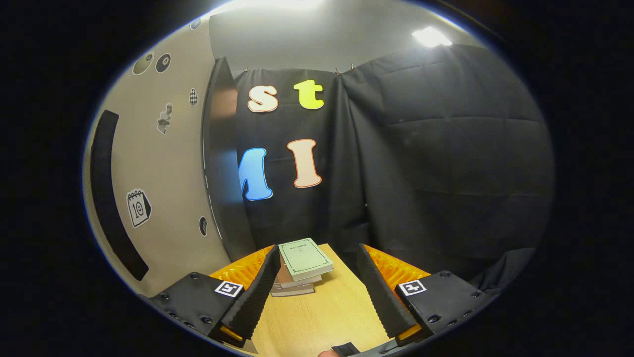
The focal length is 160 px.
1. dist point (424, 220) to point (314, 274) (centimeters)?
Approximately 53.4 centimeters.
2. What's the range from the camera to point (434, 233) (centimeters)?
Approximately 54.0 centimeters.
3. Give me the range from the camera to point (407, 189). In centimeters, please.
Approximately 64.9 centimeters.
